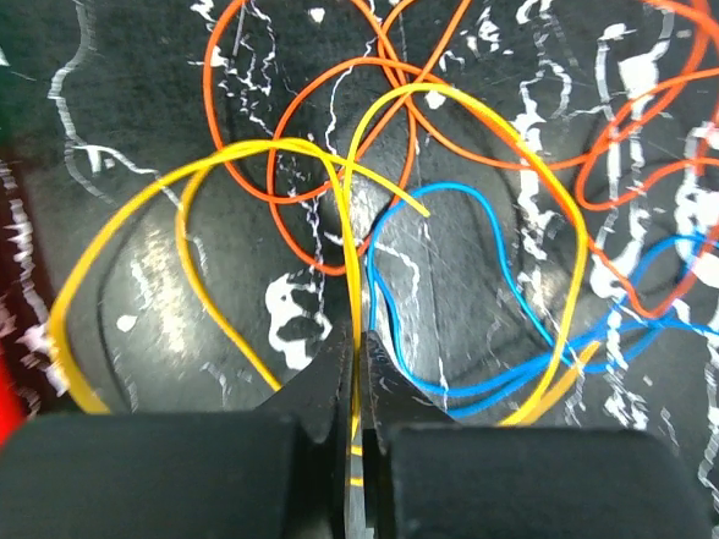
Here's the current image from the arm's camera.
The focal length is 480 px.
Prompt: How far from the camera would you say the spot at pixel (x=229, y=207) is?
Response: 0.17 meters

Prompt: What is the depth value of the spot at pixel (x=154, y=265)?
Response: 0.17 meters

Prompt: What distance separates the spot at pixel (x=99, y=38) from the camera?
Response: 0.15 meters

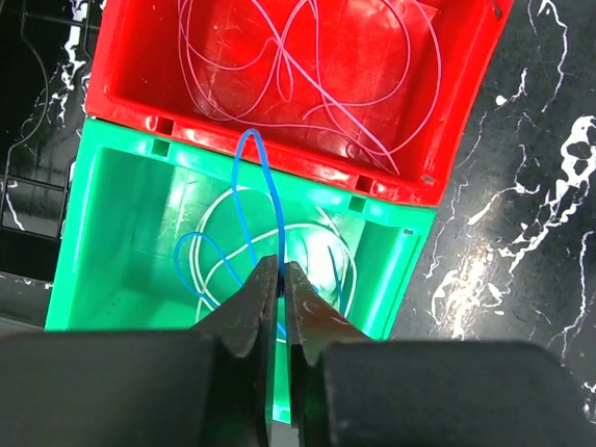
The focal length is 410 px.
Prompt: How far from the camera would you say the spot at pixel (x=388, y=182) is?
Response: 0.18 meters

Prompt: What is the depth value of the spot at pixel (x=346, y=300)?
Response: 0.26 meters

Prompt: What distance separates the spot at pixel (x=408, y=380) from the camera?
Response: 0.03 meters

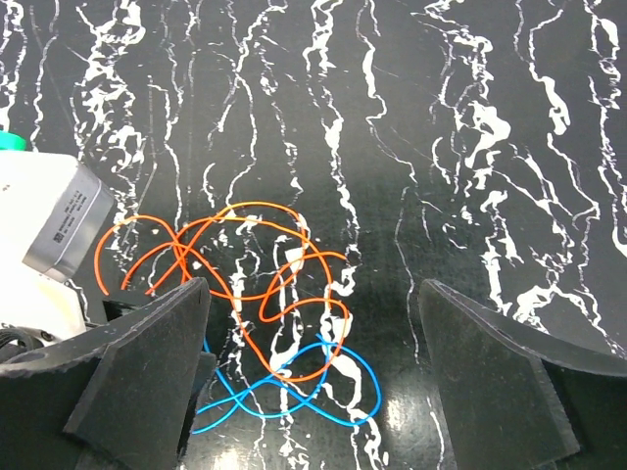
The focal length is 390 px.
Prompt: How far from the camera would you say the spot at pixel (x=145, y=353) is?
Response: 0.09 meters

Prompt: What is the depth value of the spot at pixel (x=70, y=391)?
Response: 0.07 meters

Prompt: What distance separates the spot at pixel (x=131, y=140) from the camera?
Response: 0.34 meters

